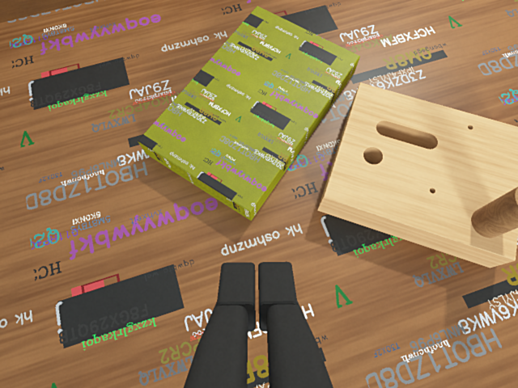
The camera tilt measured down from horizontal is 69 degrees.
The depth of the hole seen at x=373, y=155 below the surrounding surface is 2 centimetres.
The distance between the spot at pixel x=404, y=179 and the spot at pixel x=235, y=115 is 15 centimetres.
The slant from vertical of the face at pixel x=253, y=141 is 90 degrees.
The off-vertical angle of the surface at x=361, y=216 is 0 degrees.
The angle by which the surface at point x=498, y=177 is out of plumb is 90 degrees.
